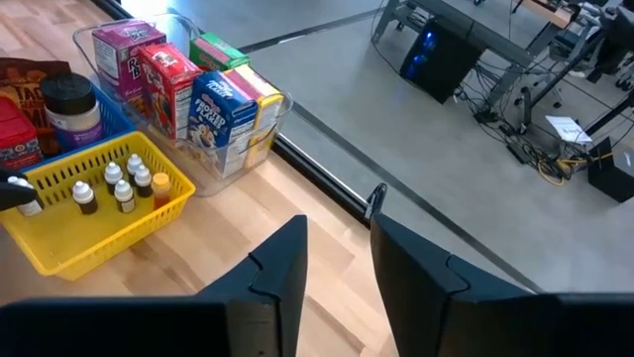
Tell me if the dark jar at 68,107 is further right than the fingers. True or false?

False.

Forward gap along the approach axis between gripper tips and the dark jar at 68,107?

About 0.229 metres.

